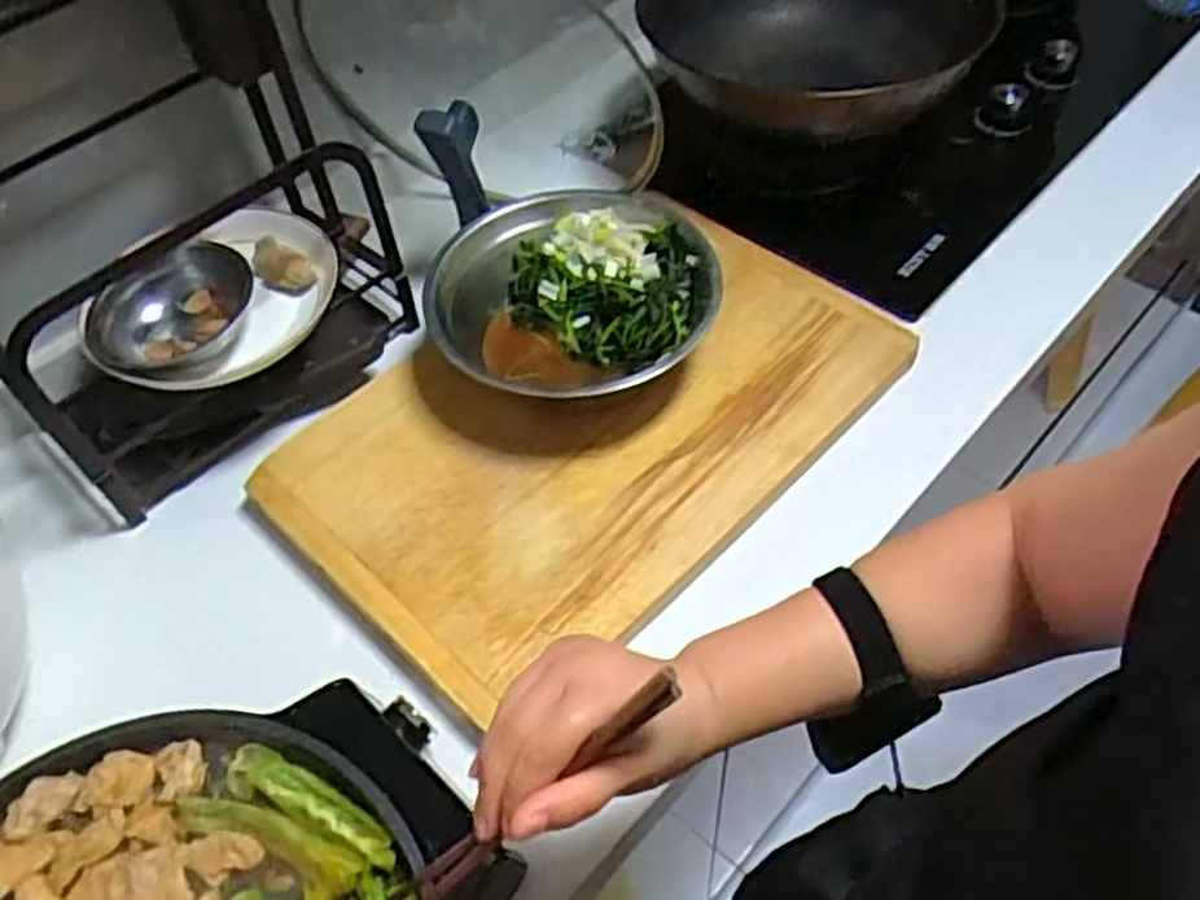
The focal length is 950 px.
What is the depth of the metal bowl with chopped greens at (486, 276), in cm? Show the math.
Endpoints: (421, 296), (722, 294)
Physical span ~ 24.8 cm
Apparent span = sqrt((722 - 421)**2 + (296 - 294)**2) = 301 px
Distance = focal length * physical span / apparent span = 950 * 24.8 / 301 = 78.3 cm
